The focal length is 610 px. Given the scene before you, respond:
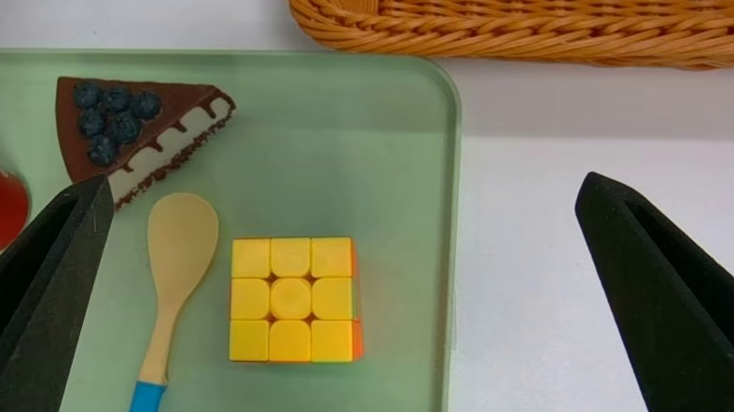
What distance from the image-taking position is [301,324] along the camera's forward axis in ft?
0.87

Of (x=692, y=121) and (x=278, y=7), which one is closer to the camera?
(x=692, y=121)

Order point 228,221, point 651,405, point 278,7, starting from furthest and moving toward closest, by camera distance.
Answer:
point 278,7 > point 228,221 > point 651,405

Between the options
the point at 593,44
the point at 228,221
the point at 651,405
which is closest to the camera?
the point at 651,405

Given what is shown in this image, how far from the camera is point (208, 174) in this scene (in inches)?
13.34

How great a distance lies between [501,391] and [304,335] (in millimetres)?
111

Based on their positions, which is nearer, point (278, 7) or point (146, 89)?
point (146, 89)

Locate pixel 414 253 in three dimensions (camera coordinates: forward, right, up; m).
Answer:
(0.325, 0.024, -0.025)

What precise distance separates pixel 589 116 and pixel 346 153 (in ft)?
0.43

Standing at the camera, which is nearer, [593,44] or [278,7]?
[593,44]

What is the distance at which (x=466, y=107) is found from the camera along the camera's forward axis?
346 millimetres

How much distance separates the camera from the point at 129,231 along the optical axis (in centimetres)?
33.3

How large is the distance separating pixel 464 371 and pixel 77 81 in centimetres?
25.4

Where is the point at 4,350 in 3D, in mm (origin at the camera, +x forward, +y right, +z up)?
(71, -46, -18)

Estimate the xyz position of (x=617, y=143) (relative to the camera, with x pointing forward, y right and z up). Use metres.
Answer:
(0.337, 0.130, 0.033)

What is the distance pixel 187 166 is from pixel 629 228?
0.28 m

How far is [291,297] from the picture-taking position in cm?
26.7

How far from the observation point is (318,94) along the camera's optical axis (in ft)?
1.14

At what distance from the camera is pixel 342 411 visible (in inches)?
12.11

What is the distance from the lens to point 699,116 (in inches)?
13.36

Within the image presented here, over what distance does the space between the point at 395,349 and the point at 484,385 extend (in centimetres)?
4.7

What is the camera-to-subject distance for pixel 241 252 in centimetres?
27.2

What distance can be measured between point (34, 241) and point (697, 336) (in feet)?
0.32
